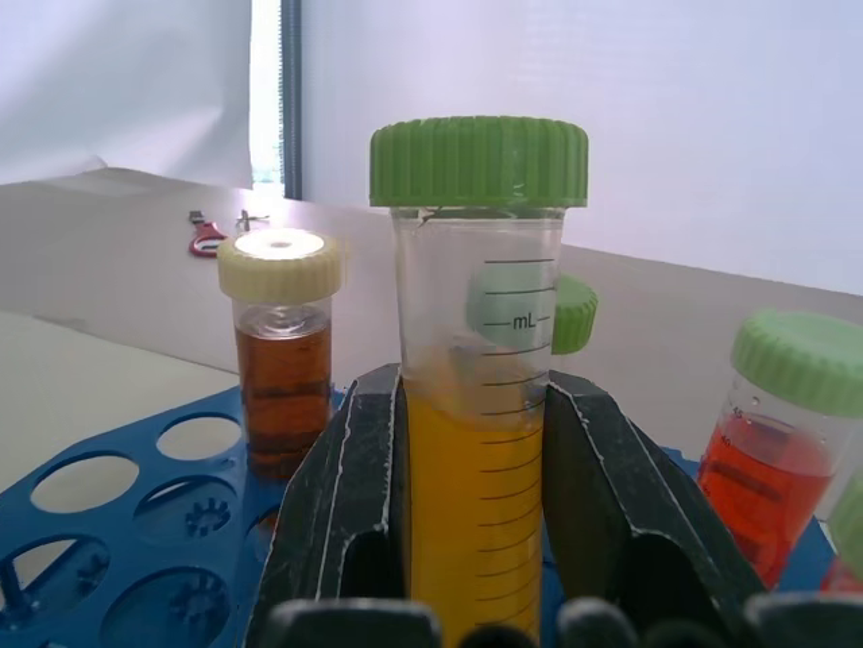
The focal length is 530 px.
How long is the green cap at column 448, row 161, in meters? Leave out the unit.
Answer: 0.031
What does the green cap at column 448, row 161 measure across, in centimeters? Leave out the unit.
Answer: 1.1
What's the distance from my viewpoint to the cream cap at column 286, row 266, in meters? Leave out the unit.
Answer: 0.144
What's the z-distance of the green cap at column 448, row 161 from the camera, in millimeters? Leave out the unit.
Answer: 70
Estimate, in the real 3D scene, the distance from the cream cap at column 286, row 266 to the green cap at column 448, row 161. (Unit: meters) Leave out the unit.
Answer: 0.085
